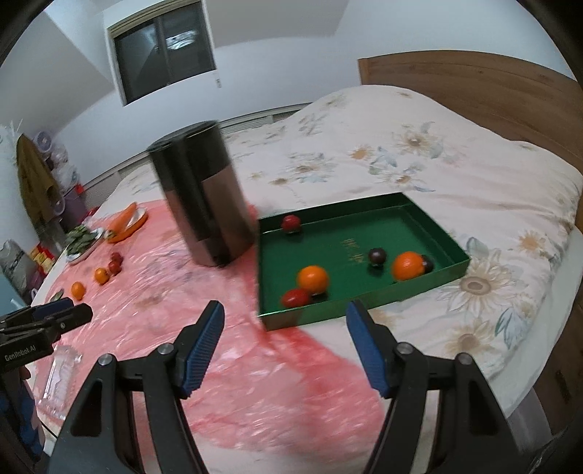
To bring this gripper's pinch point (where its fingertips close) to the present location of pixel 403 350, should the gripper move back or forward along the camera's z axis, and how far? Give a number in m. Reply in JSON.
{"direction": "back", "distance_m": 0.060}

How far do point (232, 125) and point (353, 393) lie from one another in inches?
84.15

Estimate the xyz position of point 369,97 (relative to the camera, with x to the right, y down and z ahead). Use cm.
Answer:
(36.3, -63.2, 76.7)

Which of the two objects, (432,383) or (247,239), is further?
(247,239)

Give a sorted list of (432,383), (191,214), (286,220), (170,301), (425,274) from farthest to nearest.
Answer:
(286,220)
(170,301)
(191,214)
(425,274)
(432,383)

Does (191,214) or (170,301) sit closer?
(191,214)

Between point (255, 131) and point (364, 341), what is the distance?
1.420 meters

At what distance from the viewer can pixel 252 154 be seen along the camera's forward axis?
2.907 feet

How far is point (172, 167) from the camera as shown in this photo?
0.233 metres

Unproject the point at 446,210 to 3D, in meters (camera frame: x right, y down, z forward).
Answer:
(0.327, -0.068, 0.365)

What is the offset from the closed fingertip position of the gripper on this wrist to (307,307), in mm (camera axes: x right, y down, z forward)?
(23, 34, 114)

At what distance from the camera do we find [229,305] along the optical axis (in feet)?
0.964

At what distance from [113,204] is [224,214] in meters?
0.889

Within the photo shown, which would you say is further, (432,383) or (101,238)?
(101,238)

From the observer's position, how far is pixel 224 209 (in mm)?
357

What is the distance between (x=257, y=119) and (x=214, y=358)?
2.080 m

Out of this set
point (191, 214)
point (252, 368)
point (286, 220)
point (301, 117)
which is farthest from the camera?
point (301, 117)

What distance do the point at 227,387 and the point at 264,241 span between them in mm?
264

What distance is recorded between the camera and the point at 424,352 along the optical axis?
18.6 cm

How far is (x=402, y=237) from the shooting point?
34.8cm

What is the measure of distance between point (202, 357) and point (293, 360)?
14.8cm

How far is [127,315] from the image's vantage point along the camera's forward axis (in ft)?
0.978

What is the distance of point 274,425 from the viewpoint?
0.147 metres

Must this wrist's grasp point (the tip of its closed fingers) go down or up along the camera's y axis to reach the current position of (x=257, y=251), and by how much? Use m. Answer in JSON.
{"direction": "up", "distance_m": 0.026}

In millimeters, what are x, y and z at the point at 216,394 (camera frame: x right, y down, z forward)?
(-70, 151, 182)

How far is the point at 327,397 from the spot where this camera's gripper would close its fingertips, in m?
0.102

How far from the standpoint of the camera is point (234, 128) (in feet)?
6.051
